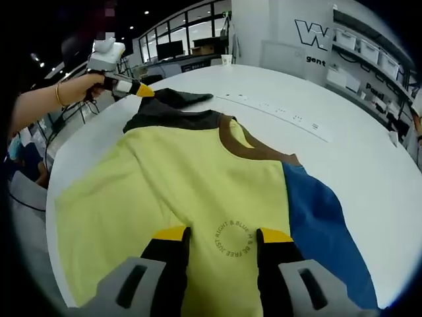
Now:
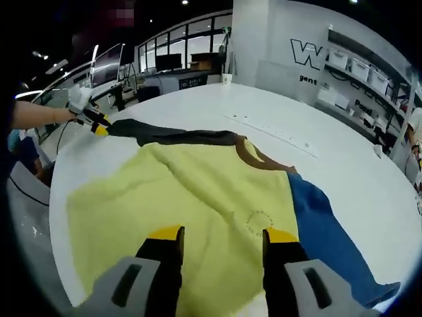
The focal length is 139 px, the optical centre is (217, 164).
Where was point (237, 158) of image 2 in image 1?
[219, 146]
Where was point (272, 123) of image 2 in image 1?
[273, 101]
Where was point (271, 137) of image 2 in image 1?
[269, 116]
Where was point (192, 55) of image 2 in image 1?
[195, 41]
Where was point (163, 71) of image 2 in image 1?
[165, 59]
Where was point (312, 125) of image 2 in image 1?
[321, 105]
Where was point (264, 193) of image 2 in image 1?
[247, 193]
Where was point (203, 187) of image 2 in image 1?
[168, 184]
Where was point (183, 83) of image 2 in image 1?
[186, 69]
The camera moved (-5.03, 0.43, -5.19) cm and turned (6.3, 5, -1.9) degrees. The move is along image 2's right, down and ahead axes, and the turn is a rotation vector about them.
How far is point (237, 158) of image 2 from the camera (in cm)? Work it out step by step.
Same point in image 1: (219, 146)
Lens distortion: small
Without the rotation = (219, 146) rotated by (-6.3, -5, 1.9) degrees = (207, 161)
Parallax in x = 207 - 237 = -30 px
Pixels from centre = 207 - 217 = -10 px
Depth = (focal length * move right - pixels from centre * move ahead) / parallax = (139 * (-5.03) - (-10) * (-5.19)) / (-30) = (-699.17 - 51.9) / (-30) = -751.07 / (-30) = 25.0 cm
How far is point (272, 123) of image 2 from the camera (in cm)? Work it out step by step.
Same point in image 1: (273, 101)
Lens distortion: too large to triangulate
Depth ~ 39.9 cm
